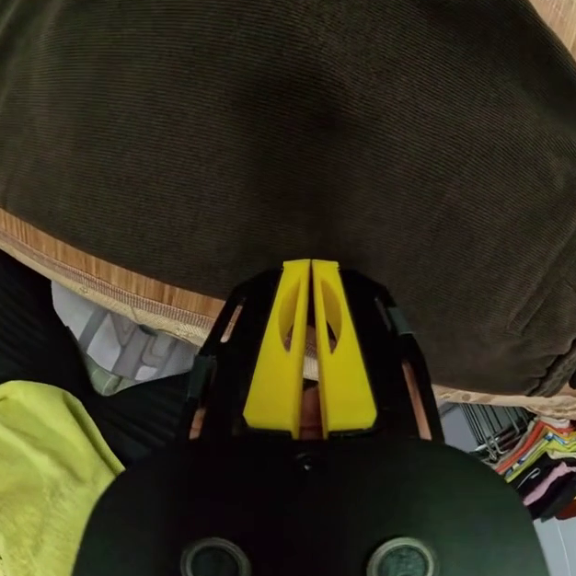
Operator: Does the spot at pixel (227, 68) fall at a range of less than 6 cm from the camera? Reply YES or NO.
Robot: NO
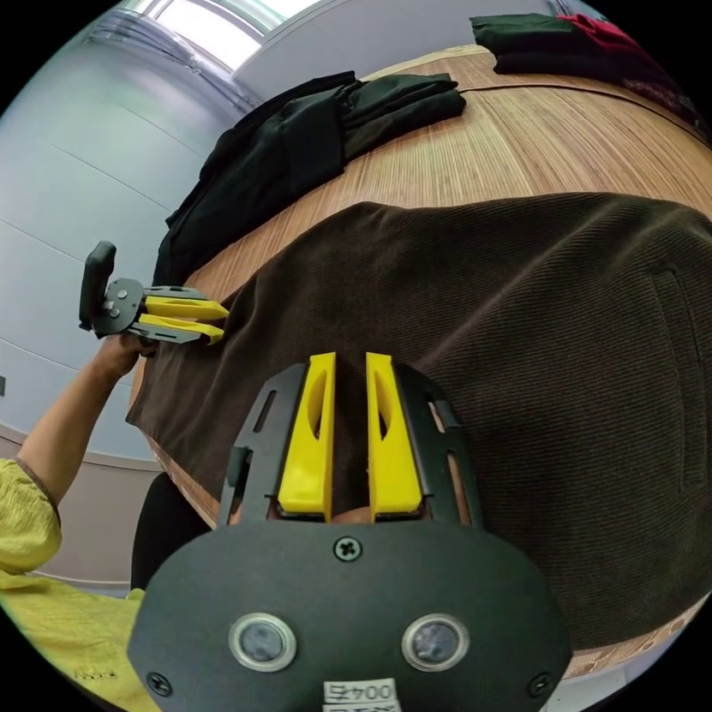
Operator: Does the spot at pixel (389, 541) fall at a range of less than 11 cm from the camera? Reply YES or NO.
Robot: YES
